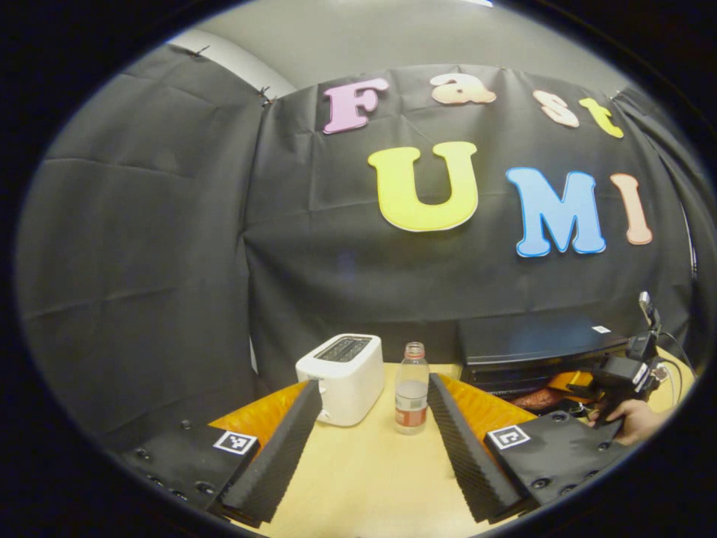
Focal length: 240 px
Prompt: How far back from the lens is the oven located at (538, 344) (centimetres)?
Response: 31.9 centimetres

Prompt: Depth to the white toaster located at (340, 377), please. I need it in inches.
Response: 15.6 inches

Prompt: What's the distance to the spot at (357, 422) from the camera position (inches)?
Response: 16.3 inches

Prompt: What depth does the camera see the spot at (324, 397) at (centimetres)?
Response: 40.9 centimetres

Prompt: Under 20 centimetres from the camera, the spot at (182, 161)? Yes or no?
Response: No

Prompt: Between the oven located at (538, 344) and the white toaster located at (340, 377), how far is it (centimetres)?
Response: 37.3 centimetres

